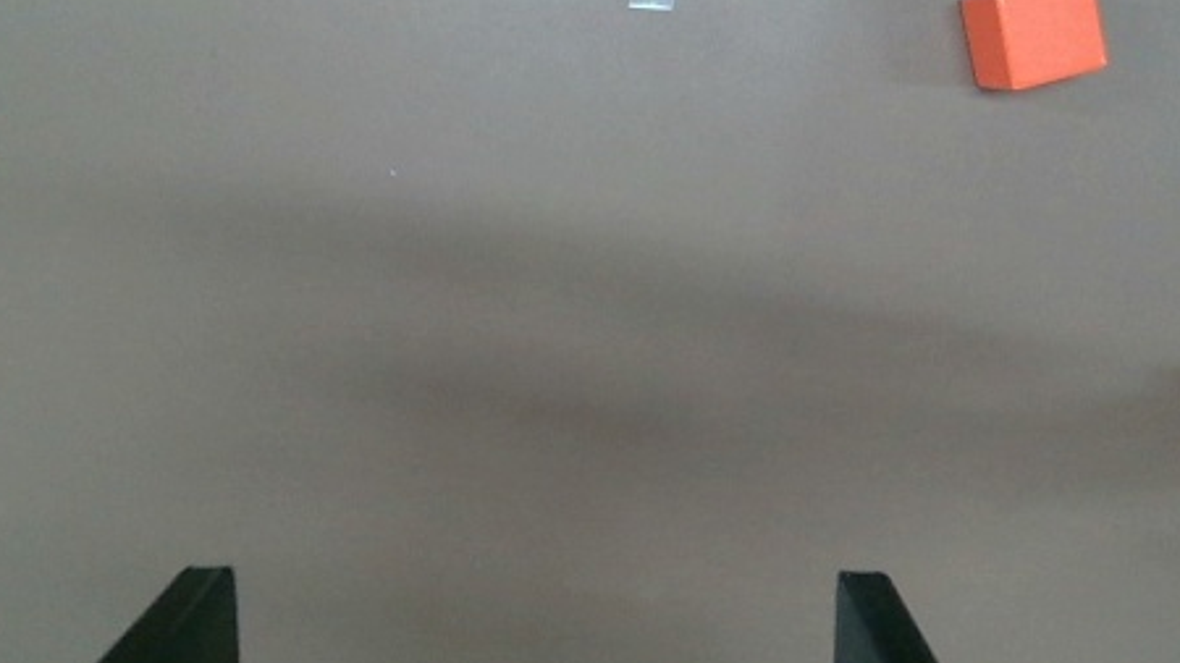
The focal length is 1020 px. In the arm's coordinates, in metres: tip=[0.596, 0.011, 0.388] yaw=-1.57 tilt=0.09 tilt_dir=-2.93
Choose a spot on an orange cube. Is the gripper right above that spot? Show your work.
Orange cube: at (1034, 35)
Spot straight below the gripper: (571, 197)
Offset right in the picture ≈ 0.231 m
Offset up in the picture ≈ 0.083 m
Picture right, in the arm's axes = (cos(yaw), sin(yaw)) = (cos(-1.57), sin(-1.57)) = (0.001, -1.000)
Picture up, in the arm's axes = (-sin(yaw), cos(yaw)) = (1.000, 0.001)
Move = offset right × picture right + offset up × picture up = 0.231 × (0.001, -1.000) + 0.083 × (1.000, 0.001) = (0.083, -0.231) m
Target = tip + move = (0.596, 0.011) + (0.083, -0.231) = (0.679, -0.220) m
Distance to move = √(0.083² + (-0.231)²) = 0.245 m
Lined up (within 0.02 m)? 0.245 ≥ 0.02, so no
